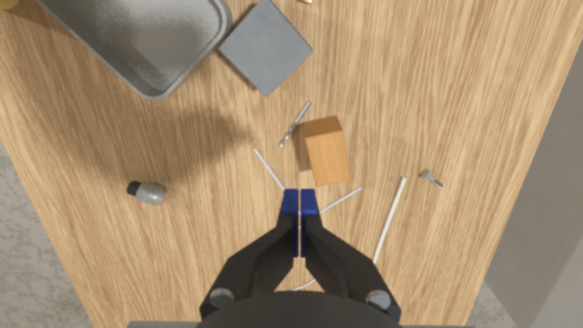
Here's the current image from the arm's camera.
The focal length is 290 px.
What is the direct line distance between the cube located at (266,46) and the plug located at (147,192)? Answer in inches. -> 8.9 inches.
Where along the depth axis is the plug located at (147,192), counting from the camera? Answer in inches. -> 13.4 inches.
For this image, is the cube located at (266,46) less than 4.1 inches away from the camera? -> No.
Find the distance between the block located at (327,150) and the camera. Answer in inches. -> 10.9 inches.
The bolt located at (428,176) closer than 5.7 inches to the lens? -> No.
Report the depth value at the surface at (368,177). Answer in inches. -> 13.7 inches.
